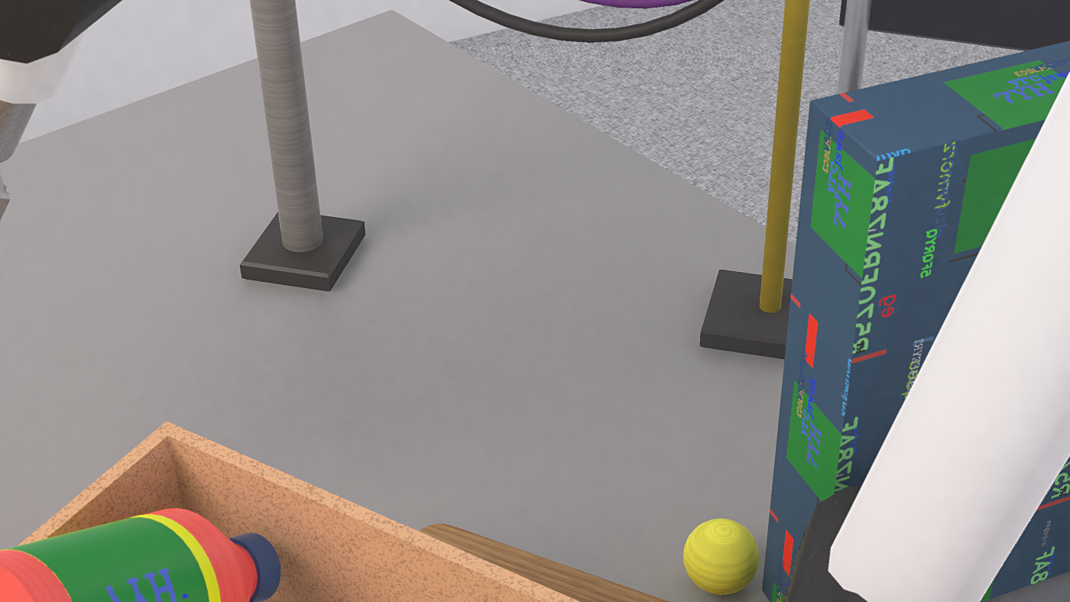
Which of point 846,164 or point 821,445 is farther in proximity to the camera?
point 821,445

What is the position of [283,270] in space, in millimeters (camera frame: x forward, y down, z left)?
(1066, -20, 170)

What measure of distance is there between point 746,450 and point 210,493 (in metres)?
0.356

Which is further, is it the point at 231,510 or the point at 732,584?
the point at 732,584

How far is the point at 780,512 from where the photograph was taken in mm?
792

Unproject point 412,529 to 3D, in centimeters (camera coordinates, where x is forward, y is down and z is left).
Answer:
(64.2, 9.3, 5.0)

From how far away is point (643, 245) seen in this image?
1106mm

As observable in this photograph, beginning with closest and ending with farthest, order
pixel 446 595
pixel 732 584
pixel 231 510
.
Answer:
pixel 446 595 < pixel 231 510 < pixel 732 584

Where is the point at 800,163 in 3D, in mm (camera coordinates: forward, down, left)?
(2923, -255, -491)

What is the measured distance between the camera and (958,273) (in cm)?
68.0

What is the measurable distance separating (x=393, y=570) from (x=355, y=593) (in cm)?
3.5

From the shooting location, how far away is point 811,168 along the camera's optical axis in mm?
676

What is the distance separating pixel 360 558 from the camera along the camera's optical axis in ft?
2.170

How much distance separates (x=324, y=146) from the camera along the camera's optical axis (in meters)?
1.222

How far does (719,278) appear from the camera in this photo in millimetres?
1047

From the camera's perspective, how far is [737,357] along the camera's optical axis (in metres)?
1.004

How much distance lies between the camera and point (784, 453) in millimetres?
771

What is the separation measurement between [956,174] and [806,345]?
4.52 inches

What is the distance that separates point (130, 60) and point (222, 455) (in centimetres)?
249.8

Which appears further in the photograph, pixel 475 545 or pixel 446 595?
pixel 475 545

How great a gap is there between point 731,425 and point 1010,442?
0.387 meters

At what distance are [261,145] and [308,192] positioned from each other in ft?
0.608

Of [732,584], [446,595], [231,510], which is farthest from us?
[732,584]
